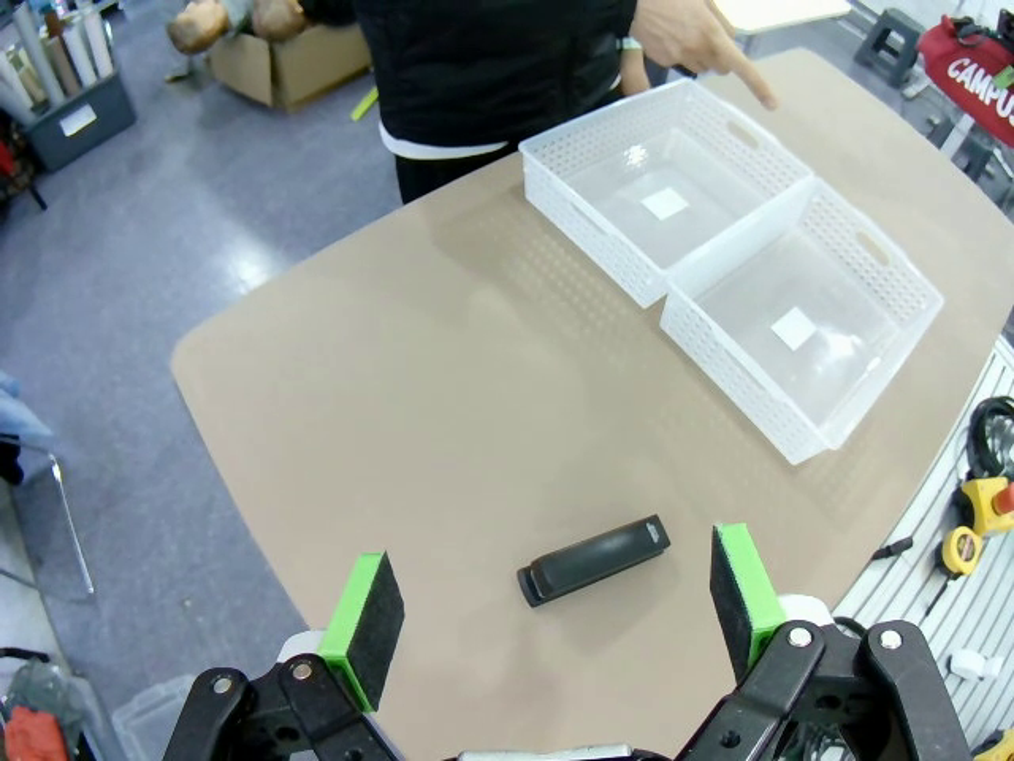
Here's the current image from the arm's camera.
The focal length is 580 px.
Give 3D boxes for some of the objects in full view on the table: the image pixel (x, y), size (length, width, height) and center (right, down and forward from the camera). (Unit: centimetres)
- white plastic basket: [805, 314], [30.2, 22.3, 7.3], [32.0, -7.7, 54.0] cm

